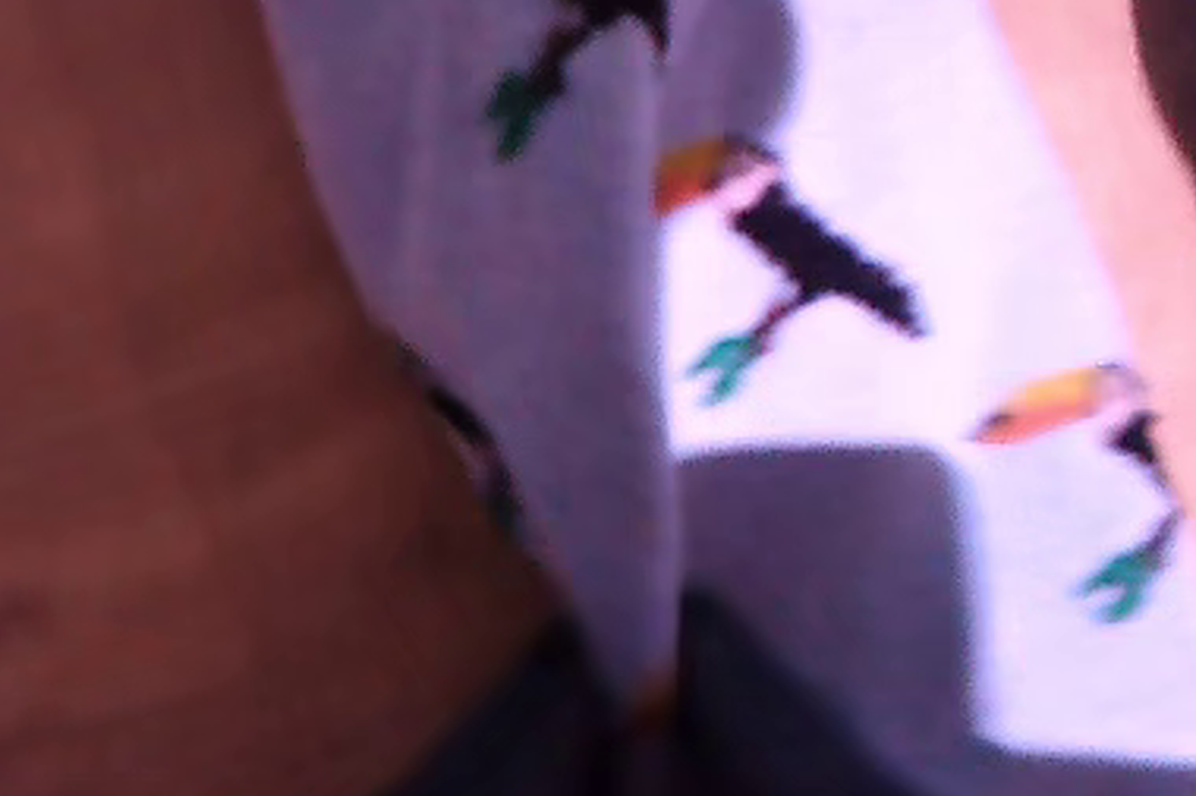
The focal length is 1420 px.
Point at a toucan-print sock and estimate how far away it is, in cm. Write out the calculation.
Position in the image: (687, 177)
Edge pixels: (402, 336), (1027, 103)
Size in pixels = √((1027 - 402)² + (336 - 103)²) = 667 px
True size ≈ 6.1 cm
Distance from the camera = focal length × true size / size in pixels = 1420 × 6.1 / 667 = 13.0 cm
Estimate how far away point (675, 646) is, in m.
0.12
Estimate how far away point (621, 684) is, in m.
0.12
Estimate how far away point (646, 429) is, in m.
0.12
